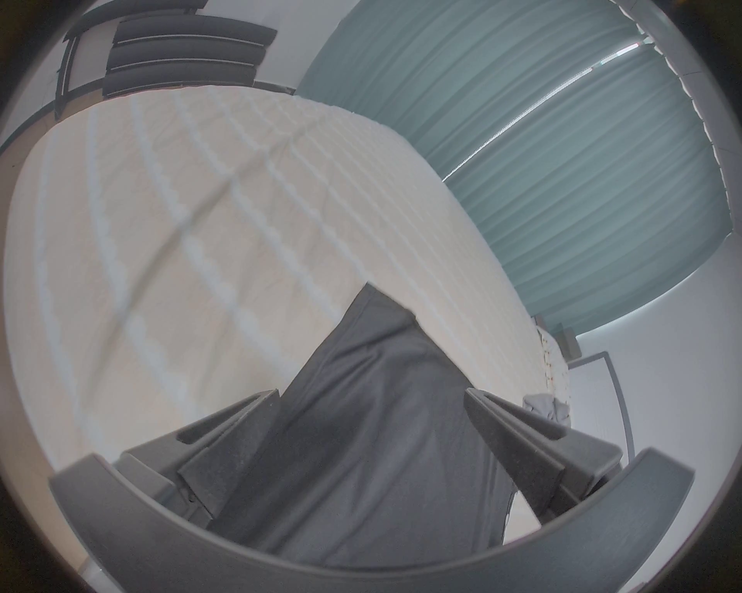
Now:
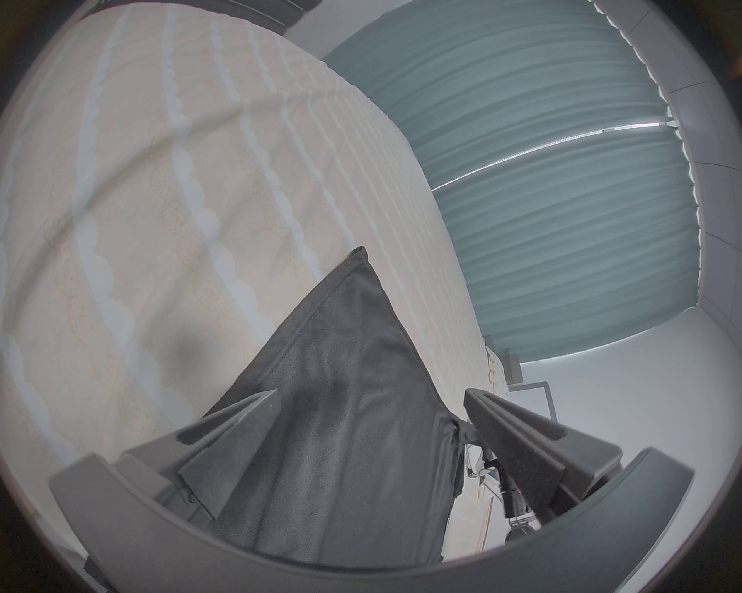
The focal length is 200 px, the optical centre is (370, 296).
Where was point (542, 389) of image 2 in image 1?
[602, 361]
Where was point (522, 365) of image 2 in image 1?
[578, 338]
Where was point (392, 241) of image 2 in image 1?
[405, 252]
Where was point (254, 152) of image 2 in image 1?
[251, 215]
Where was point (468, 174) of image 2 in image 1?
[476, 153]
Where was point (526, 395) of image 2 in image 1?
[587, 370]
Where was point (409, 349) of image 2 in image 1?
[439, 355]
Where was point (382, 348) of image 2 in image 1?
[407, 362]
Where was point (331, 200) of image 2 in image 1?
[333, 234]
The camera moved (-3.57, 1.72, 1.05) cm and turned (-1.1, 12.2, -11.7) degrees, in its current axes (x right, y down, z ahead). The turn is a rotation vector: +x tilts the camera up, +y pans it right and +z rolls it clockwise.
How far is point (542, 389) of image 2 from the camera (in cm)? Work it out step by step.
Match in image 1: (602, 361)
Lens distortion: too large to triangulate
Depth ≈ 116.2 cm
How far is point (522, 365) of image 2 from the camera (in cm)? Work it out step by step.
Match in image 1: (578, 338)
Lens distortion: too large to triangulate
Depth ≈ 151.9 cm
